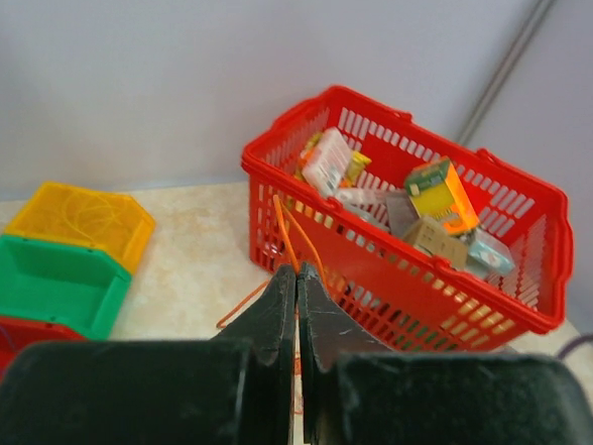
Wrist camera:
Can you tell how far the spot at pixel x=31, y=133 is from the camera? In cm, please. approx. 63.4 cm
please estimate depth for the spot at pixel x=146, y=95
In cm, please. approx. 66.1 cm
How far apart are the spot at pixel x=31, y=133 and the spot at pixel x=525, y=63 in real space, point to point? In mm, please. approx. 985 mm
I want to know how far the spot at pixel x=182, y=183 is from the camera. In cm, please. approx. 81.3 cm
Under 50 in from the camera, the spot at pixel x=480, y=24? yes
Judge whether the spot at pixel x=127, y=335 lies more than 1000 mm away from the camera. no
